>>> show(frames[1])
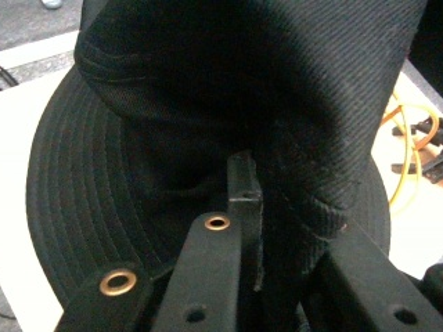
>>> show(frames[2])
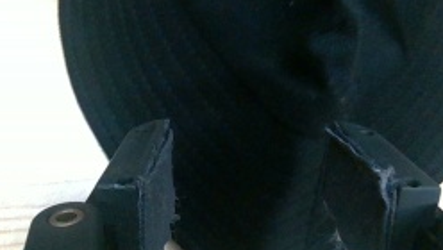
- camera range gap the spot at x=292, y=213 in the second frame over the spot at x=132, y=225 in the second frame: 3.0 inches.
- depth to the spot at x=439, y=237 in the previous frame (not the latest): 20.0 inches.
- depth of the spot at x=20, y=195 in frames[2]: 6.7 inches.
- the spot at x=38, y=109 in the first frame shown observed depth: 18.5 inches.
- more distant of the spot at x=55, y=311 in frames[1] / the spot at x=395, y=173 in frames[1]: The spot at x=395, y=173 in frames[1].
